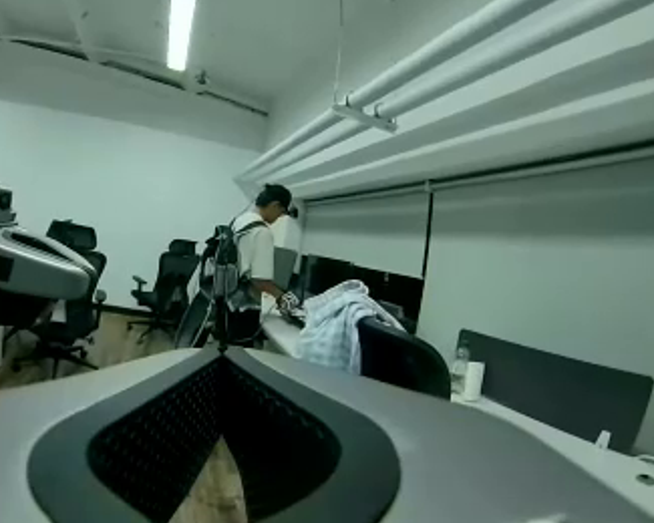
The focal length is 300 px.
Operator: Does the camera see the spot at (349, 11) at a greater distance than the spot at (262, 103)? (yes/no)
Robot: No.
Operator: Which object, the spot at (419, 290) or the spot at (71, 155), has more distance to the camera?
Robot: The spot at (71, 155).
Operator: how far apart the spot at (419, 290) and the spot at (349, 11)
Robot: 229 cm.
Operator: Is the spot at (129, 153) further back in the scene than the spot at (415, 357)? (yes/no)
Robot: Yes.
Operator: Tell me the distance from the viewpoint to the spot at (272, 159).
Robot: 267 cm.
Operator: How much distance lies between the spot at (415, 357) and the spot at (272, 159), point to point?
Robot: 249 cm.
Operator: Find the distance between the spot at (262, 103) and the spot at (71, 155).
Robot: 283 cm.
